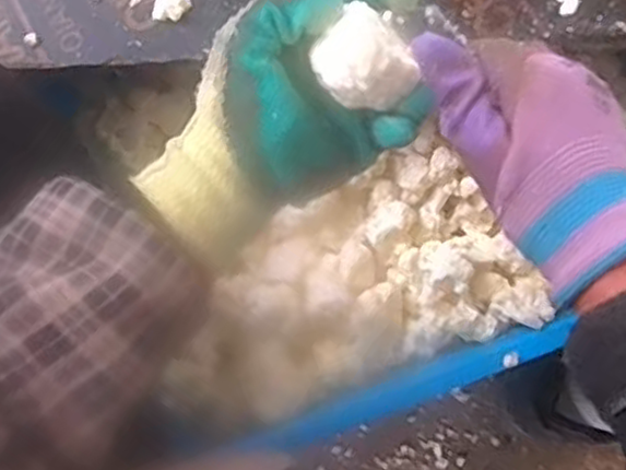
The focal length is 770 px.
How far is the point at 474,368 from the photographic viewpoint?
55.0 centimetres

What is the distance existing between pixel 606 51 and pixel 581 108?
0.36 m

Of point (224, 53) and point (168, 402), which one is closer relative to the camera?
point (224, 53)

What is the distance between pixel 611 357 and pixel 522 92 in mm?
117

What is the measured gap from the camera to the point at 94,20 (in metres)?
0.51

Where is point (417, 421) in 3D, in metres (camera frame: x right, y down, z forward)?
(0.109, 0.193, 0.812)

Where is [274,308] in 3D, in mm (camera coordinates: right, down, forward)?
(-29, 54, 573)

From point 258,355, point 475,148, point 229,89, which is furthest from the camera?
point 258,355

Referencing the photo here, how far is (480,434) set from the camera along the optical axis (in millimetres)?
803

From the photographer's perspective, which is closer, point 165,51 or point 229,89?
point 229,89

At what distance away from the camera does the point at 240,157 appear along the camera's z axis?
1.256 ft

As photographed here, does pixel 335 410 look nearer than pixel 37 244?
No

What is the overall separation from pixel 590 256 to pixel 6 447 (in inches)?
10.26

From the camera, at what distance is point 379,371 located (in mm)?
604

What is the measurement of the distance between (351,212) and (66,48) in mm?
244

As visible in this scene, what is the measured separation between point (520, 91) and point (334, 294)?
0.28 m

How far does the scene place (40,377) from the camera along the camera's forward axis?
34.6 cm

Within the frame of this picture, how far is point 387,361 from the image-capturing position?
605 millimetres

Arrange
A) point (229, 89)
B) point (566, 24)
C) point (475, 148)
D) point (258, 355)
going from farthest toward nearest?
point (258, 355)
point (566, 24)
point (229, 89)
point (475, 148)

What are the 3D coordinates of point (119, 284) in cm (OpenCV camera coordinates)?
(-8.7, 2.2, 34.6)

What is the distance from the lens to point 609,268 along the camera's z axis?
0.32 metres

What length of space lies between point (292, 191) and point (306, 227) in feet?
0.62

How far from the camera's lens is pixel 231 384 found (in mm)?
570
